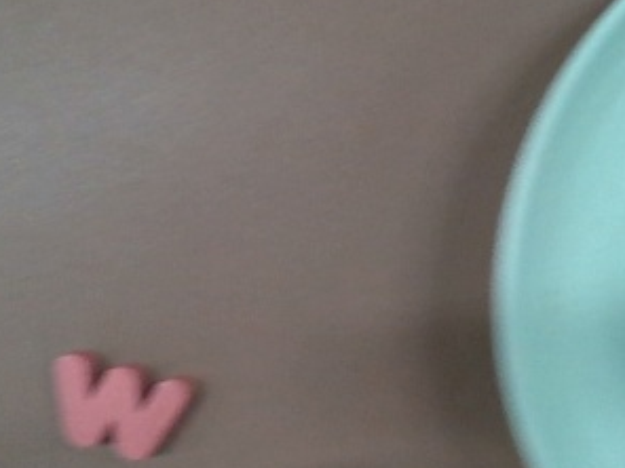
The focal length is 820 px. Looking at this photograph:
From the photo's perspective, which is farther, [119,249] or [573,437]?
[119,249]

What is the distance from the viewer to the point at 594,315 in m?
0.204

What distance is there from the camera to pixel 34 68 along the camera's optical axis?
0.740 ft

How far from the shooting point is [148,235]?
0.731 ft

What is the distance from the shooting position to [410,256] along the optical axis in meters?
0.215

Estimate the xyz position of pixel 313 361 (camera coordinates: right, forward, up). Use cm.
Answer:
(0.0, 21.8, -3.4)

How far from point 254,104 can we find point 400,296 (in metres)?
0.064

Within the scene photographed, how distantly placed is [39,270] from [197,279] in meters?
0.044

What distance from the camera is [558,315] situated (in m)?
0.199

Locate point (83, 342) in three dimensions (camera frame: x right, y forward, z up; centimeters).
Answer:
(-6.2, 22.5, -3.0)

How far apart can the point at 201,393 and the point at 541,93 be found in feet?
0.395

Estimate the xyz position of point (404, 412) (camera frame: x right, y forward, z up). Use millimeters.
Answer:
(25, 216, -48)

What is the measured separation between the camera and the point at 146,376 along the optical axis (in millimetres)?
223

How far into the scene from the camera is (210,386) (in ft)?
0.727

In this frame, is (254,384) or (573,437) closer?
(573,437)

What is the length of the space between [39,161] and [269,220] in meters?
0.065

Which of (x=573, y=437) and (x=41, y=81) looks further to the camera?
(x=41, y=81)

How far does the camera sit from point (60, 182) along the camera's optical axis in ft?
0.739

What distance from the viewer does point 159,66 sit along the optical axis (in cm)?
22.2

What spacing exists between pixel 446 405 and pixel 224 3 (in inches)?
4.81

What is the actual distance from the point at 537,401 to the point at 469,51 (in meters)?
0.091
